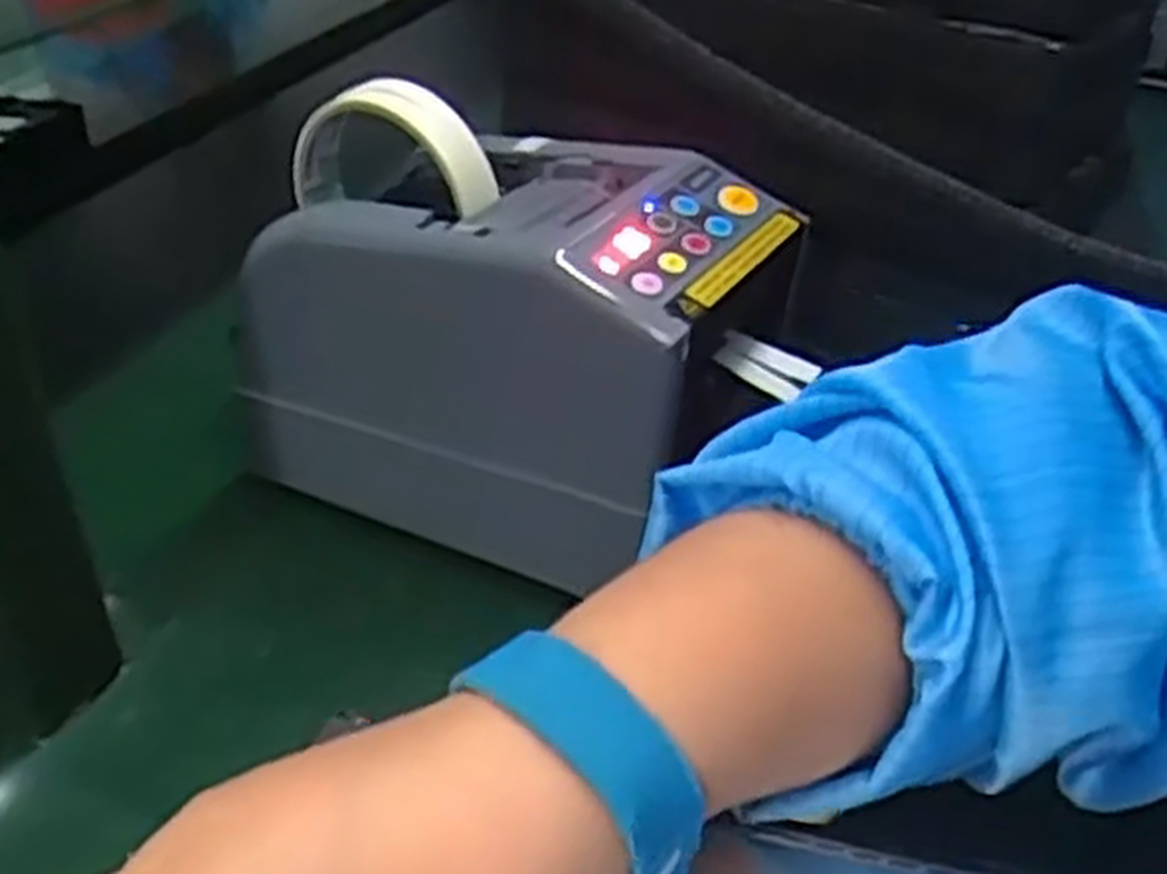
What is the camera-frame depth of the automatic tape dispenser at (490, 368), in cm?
46.2
